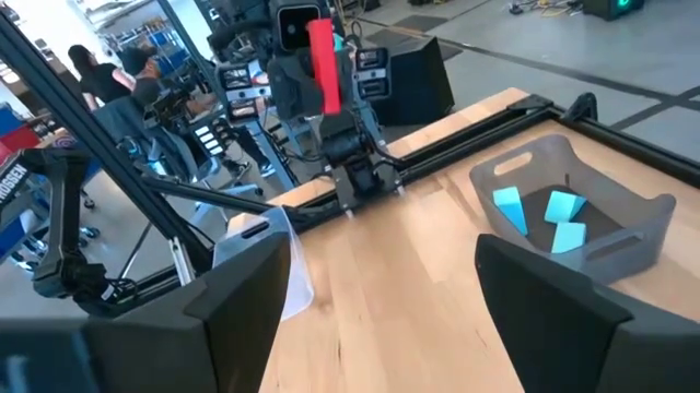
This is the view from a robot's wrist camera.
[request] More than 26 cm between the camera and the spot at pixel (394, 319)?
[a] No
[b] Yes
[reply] [b] Yes
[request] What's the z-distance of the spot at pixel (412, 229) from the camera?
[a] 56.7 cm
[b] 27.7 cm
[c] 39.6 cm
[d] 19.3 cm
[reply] [a] 56.7 cm
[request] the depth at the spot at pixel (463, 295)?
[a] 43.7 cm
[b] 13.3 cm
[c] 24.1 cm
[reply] [a] 43.7 cm
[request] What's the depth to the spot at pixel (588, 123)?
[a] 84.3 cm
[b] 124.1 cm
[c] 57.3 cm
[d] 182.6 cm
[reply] [c] 57.3 cm
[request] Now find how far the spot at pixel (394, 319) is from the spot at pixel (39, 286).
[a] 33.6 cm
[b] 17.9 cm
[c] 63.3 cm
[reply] [c] 63.3 cm
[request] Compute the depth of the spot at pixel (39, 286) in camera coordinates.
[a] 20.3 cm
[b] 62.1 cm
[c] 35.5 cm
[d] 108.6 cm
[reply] [b] 62.1 cm
